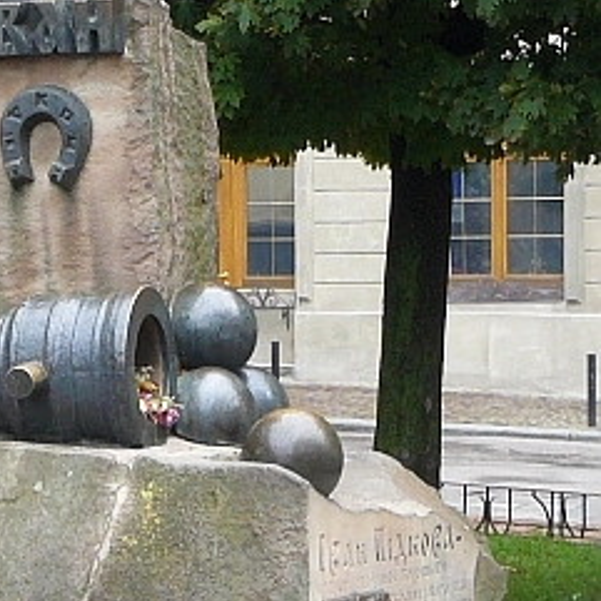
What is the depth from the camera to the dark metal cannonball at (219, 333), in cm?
713.7
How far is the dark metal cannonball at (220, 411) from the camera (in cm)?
698.8
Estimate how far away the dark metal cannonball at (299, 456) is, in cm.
653.5
